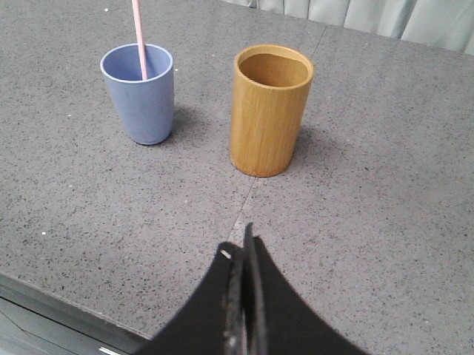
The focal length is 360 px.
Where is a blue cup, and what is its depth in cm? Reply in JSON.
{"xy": [144, 103], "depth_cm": 40.4}
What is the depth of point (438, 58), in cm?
65.0
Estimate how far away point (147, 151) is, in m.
0.461
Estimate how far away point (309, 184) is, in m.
0.437
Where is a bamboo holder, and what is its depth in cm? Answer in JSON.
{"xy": [274, 75], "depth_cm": 41.6}
